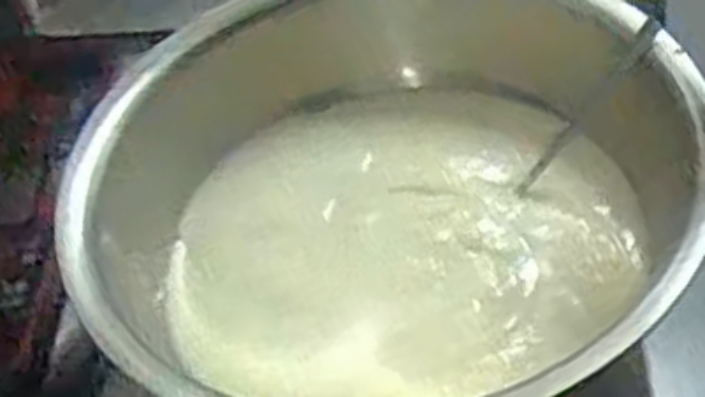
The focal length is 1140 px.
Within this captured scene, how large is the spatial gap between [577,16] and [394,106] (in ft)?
0.397

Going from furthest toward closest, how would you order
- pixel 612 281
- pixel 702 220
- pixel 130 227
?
pixel 130 227
pixel 612 281
pixel 702 220

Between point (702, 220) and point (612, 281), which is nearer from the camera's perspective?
point (702, 220)

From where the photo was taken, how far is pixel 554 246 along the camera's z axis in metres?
0.603

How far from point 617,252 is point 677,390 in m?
0.077

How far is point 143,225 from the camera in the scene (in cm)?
64.9

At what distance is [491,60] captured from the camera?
67.0cm

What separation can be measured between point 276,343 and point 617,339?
181mm

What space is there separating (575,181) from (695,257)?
14.3 centimetres

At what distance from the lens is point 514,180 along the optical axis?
0.632 m

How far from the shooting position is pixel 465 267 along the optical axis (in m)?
0.601

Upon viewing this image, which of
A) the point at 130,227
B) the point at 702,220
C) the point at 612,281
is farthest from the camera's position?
the point at 130,227

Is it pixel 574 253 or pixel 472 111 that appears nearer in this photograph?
pixel 574 253

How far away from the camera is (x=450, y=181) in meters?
0.638

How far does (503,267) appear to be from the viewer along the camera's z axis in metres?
0.595

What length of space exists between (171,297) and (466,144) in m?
0.183

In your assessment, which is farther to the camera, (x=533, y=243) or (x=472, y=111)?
(x=472, y=111)

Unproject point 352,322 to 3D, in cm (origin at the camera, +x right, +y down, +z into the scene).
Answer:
(0.1, 6.2, 58.7)

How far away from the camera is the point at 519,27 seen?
664 millimetres

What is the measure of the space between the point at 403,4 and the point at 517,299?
0.625 ft

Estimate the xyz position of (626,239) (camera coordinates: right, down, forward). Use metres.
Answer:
(0.145, 0.022, 0.598)

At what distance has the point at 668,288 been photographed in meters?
0.485

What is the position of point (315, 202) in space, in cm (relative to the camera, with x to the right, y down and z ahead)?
(-2.0, 0.2, 63.6)
